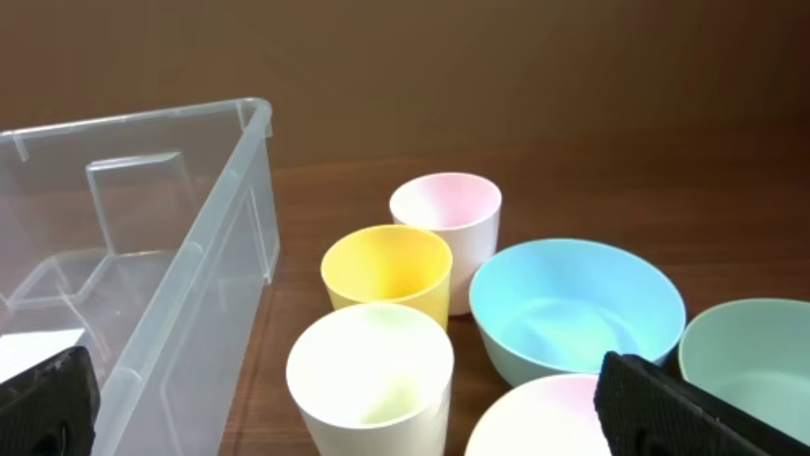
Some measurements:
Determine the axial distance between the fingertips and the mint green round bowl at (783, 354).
15.2 cm.

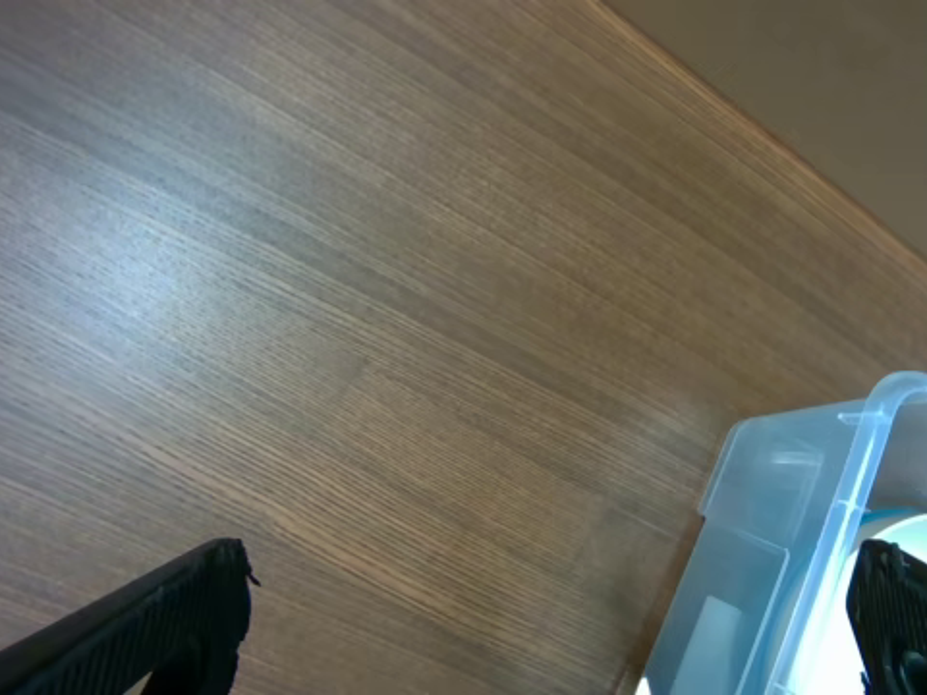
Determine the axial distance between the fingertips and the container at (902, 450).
20.8 cm.

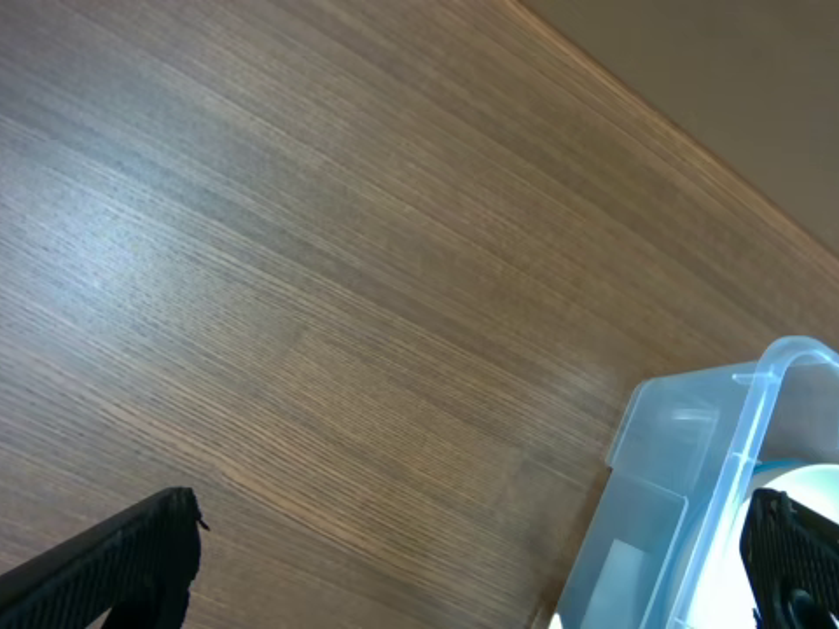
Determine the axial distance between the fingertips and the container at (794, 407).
20.7 cm.

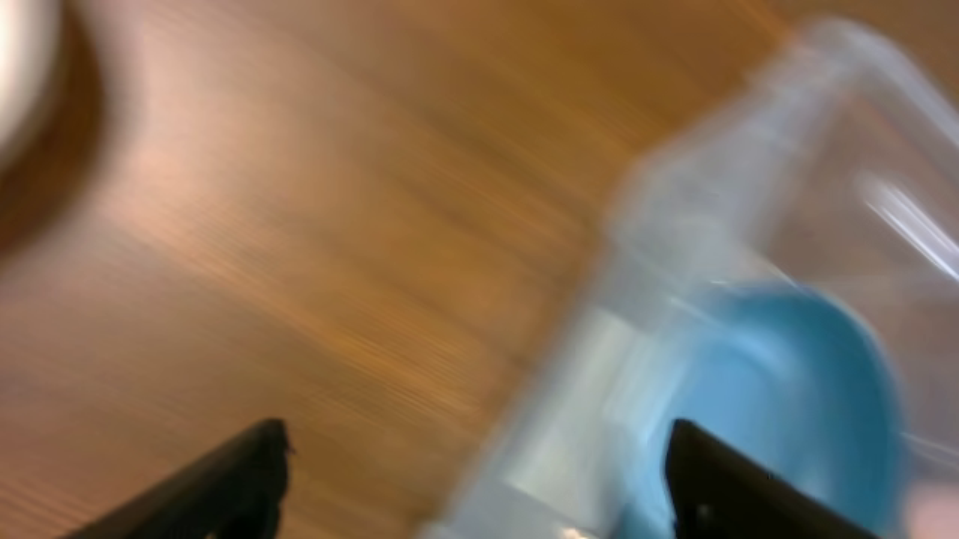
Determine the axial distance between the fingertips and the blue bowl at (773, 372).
20.4 cm.

